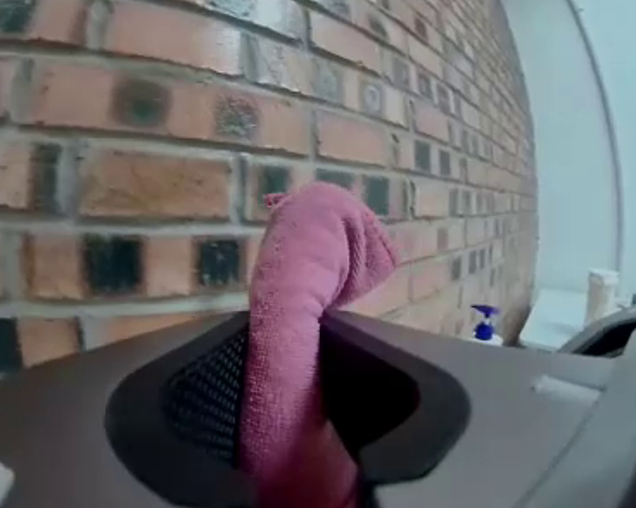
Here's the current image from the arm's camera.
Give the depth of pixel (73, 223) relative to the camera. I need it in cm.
13 centimetres
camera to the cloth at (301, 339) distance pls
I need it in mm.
94 millimetres
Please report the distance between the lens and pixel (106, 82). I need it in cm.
12 centimetres
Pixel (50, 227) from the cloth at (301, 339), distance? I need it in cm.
17 centimetres
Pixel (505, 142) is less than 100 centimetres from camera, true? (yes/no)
Yes
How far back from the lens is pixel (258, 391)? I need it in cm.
9 centimetres
